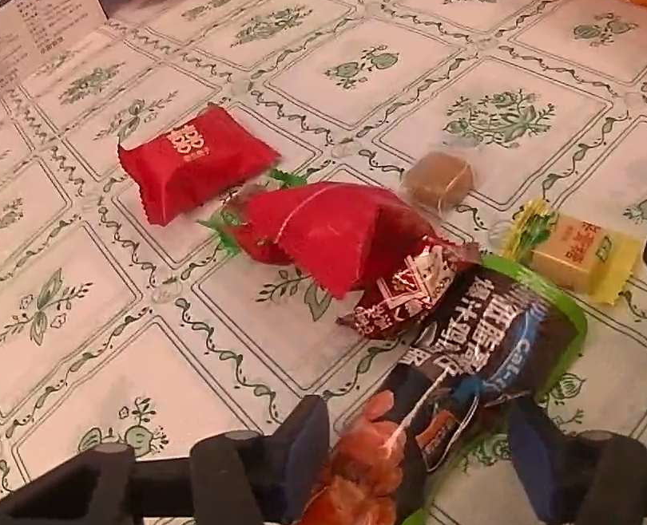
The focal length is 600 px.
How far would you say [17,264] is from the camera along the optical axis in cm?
27.4

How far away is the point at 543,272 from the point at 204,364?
0.398ft

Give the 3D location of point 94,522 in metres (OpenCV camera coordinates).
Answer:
(-0.033, 0.035, 0.073)

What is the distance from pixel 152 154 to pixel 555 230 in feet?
0.550

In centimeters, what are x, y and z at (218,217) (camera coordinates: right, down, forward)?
(-4.2, -1.8, 23.8)

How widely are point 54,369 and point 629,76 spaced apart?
287 millimetres

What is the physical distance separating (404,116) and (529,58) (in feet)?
0.239

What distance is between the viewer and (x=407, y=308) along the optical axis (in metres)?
0.174

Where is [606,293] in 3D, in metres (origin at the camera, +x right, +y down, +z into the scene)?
(0.089, 0.010, 0.173)

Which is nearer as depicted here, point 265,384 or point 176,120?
point 265,384

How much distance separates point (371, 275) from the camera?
176 mm

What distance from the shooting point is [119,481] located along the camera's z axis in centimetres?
8.5

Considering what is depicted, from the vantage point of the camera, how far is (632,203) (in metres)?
0.200

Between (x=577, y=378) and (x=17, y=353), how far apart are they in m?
0.223

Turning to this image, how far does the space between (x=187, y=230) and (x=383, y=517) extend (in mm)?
157

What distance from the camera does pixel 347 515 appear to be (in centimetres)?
13.9

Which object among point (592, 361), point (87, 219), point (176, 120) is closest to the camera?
point (592, 361)

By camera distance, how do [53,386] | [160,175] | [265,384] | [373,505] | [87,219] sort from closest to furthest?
1. [373,505]
2. [265,384]
3. [53,386]
4. [160,175]
5. [87,219]

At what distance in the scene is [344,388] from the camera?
187mm

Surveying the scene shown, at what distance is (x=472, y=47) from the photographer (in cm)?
29.0

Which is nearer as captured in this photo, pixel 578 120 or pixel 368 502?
pixel 368 502

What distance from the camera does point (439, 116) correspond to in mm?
260

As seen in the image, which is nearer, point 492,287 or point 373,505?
point 373,505
